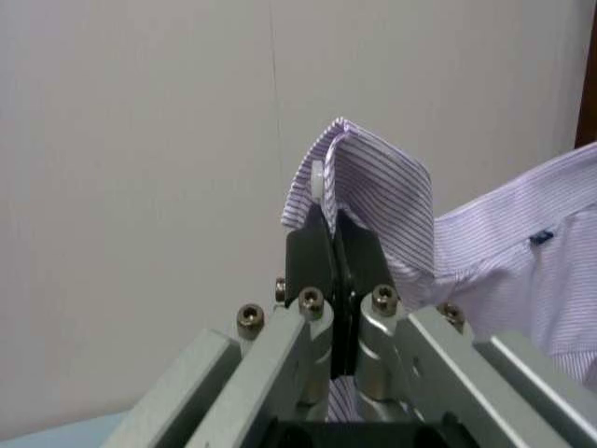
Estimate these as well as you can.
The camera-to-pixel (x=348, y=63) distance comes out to 60 cm.
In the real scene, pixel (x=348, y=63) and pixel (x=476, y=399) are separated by 61 cm, point to point.
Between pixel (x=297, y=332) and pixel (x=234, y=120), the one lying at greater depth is pixel (x=234, y=120).
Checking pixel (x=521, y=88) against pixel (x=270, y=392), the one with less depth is pixel (x=270, y=392).
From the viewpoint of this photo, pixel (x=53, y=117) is 52 cm away.
